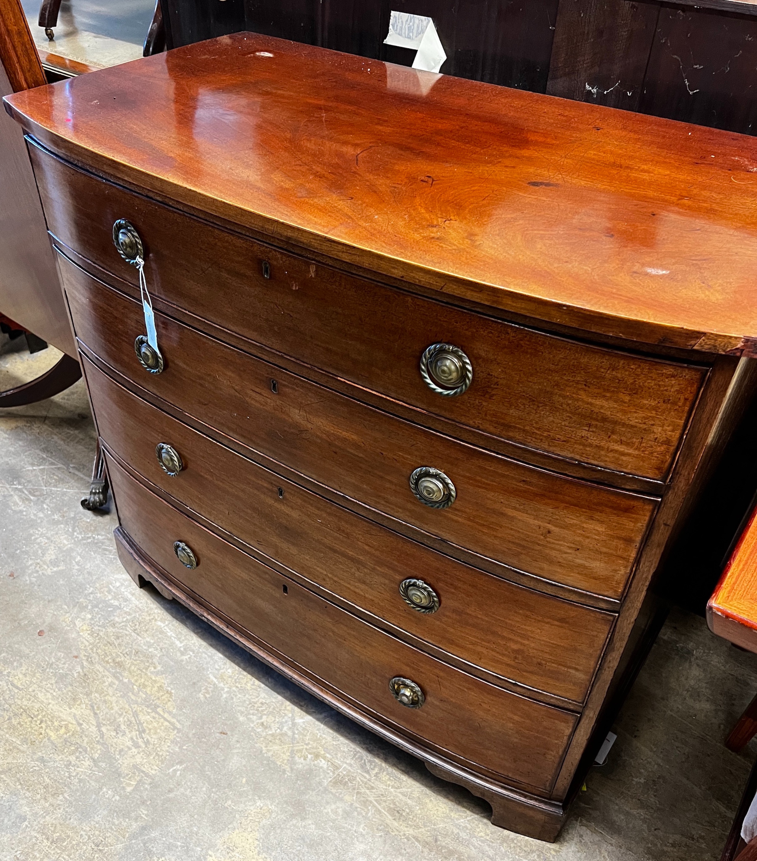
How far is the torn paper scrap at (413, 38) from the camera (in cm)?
135.2
